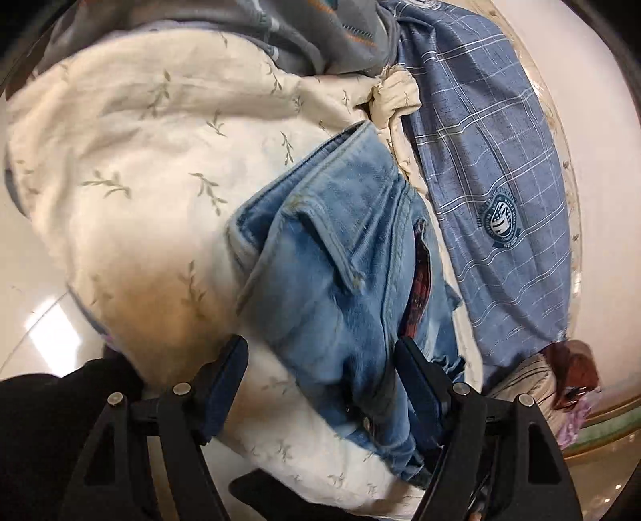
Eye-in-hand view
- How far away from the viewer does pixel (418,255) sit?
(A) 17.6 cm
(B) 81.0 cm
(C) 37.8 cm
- A
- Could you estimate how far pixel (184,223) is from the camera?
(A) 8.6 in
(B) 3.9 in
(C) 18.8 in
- B
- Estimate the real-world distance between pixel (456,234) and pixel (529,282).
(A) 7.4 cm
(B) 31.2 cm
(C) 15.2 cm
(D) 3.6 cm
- B
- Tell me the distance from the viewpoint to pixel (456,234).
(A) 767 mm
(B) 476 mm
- B
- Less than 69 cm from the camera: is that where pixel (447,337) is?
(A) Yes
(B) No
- A
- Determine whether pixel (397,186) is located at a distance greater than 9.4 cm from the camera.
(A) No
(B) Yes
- B
